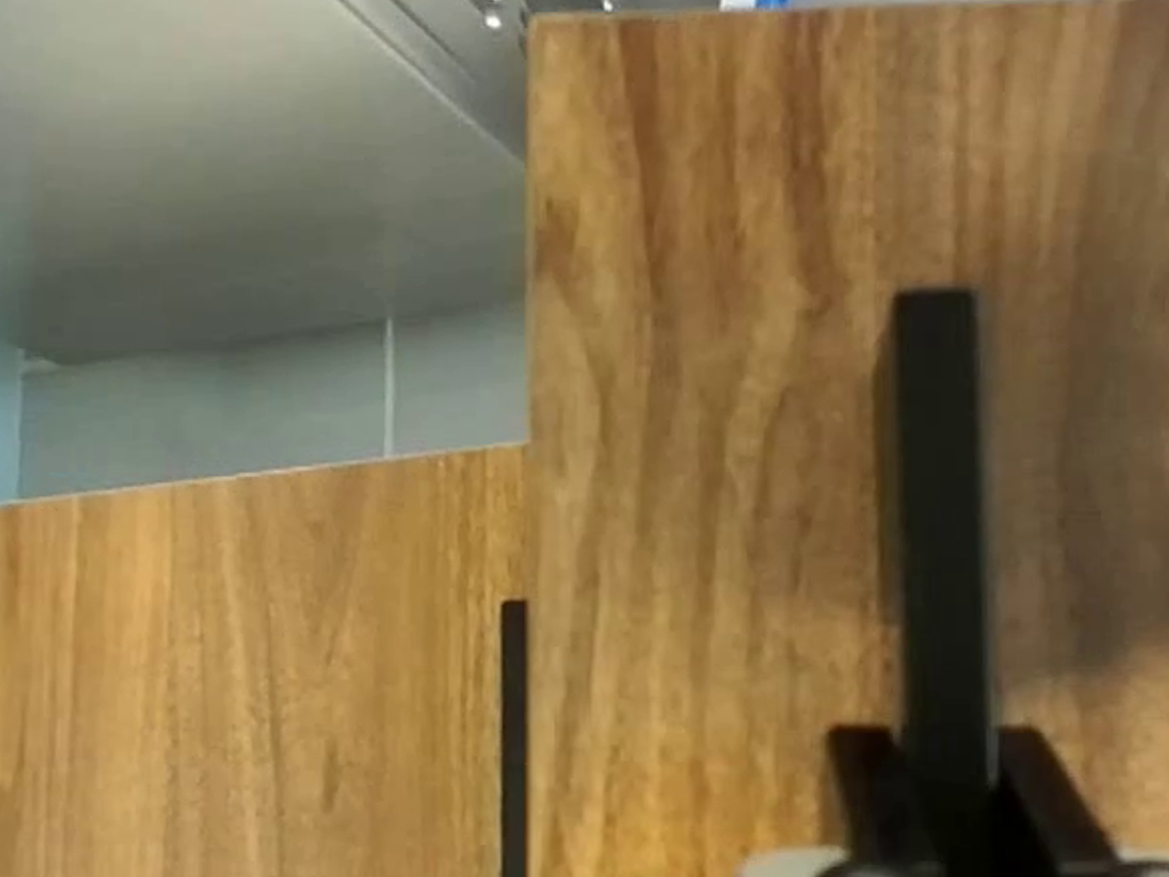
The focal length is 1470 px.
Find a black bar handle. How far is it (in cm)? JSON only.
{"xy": [937, 493], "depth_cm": 15.8}
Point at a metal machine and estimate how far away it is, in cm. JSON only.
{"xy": [33, 153], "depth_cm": 61.1}
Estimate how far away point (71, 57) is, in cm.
53.3
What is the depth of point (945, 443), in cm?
15.7
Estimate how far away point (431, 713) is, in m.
0.432
